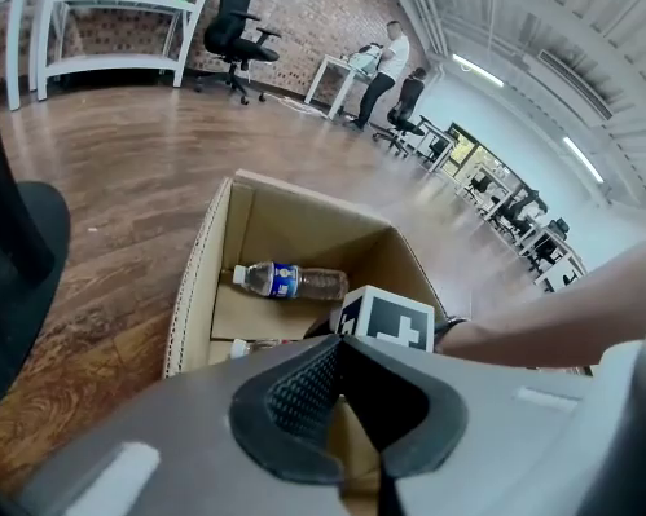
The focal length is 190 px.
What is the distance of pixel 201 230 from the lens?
0.164 m

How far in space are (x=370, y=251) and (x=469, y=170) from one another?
5.864m

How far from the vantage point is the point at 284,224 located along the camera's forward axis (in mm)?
307

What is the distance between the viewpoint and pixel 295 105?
190.0cm

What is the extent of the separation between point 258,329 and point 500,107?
6250mm

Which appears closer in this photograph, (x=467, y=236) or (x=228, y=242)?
(x=228, y=242)

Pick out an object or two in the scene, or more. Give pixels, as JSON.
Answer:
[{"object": "office chair", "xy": [234, 26]}, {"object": "person", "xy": [395, 56]}]

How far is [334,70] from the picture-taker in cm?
221.9

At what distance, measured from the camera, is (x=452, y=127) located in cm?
382.5

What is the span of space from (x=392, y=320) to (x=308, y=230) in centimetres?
21.8

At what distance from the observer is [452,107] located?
11.639ft

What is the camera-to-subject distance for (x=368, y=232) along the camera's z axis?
1.165 feet

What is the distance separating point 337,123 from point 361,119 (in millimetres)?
608

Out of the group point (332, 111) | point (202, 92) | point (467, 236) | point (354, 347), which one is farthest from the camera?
point (332, 111)

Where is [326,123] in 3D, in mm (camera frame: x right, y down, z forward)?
(23, -1476, 1849)

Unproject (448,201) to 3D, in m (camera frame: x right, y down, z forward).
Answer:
(1.546, -0.687, 2.055)

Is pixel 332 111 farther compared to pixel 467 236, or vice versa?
pixel 332 111

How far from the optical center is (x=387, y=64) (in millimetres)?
1719
